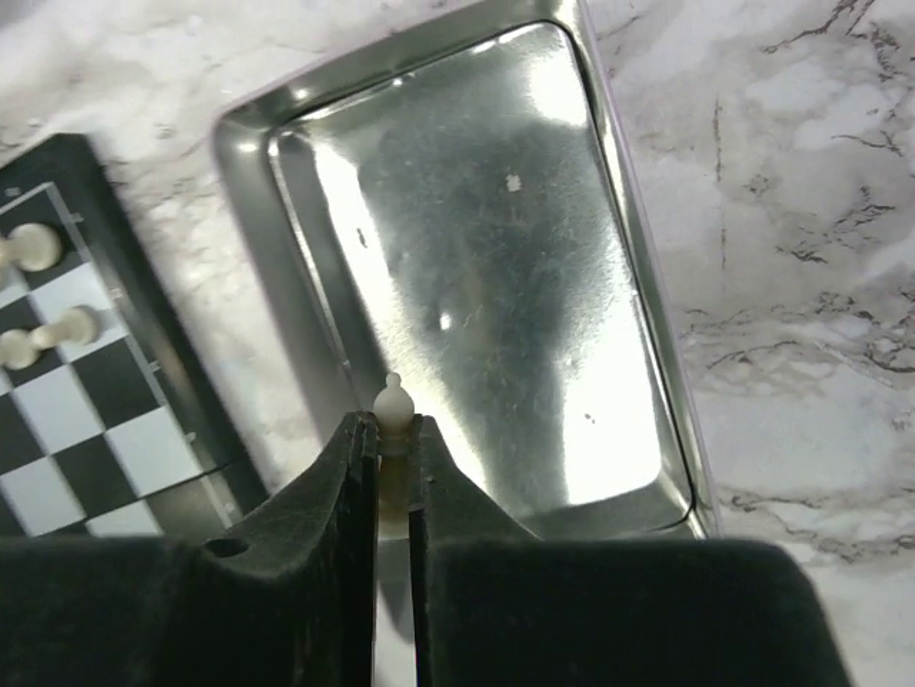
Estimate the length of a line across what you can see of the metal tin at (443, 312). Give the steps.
True size ≈ 13.9 cm
Edges: (292, 356), (651, 252)
Apparent size = √((651 - 292)² + (356 - 252)²) = 374 px
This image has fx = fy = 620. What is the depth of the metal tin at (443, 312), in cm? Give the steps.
Distance from the camera = focal length · true size / apparent size = 620 · 13.9 / 374 = 23.0 cm
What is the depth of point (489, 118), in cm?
21.4
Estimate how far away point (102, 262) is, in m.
0.239
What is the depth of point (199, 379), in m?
0.254
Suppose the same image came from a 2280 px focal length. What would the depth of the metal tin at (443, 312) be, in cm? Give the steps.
Distance from the camera = focal length · true size / apparent size = 2280 · 13.9 / 374 = 84.7 cm
